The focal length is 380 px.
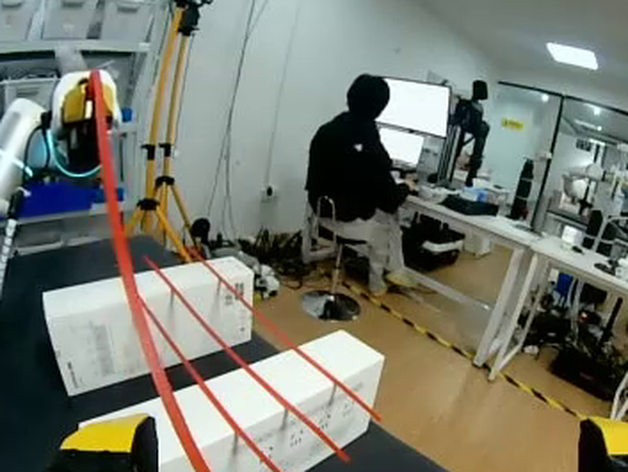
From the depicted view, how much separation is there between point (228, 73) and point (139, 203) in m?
1.24

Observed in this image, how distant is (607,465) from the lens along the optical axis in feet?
0.20

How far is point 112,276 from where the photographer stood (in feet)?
2.12

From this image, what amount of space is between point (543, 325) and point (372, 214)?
58.32 inches

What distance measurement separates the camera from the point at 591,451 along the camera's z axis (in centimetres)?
7.7

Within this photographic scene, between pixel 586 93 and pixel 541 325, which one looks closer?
pixel 541 325

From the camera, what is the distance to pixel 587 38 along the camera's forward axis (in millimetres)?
2676

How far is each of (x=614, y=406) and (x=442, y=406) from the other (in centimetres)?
100.6

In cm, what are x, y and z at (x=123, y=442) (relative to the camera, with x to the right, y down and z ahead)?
(-5.7, 5.7, 8.6)

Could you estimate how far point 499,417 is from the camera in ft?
4.62

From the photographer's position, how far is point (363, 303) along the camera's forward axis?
2.38 m

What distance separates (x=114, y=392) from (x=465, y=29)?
5083 millimetres

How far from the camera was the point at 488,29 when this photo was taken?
145.93 inches

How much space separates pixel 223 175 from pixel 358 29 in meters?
1.88

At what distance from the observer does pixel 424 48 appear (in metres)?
3.90

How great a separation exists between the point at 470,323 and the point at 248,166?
2.02 meters

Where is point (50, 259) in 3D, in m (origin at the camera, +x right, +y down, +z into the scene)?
(-0.573, 0.037, 0.664)

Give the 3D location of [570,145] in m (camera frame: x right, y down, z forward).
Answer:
(3.757, -1.448, 4.553)

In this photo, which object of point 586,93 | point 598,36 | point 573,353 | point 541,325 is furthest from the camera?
point 586,93

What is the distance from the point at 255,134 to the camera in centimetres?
287.6

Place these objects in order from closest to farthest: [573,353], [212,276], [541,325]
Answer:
[212,276] < [573,353] < [541,325]

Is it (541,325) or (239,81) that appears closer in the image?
(541,325)
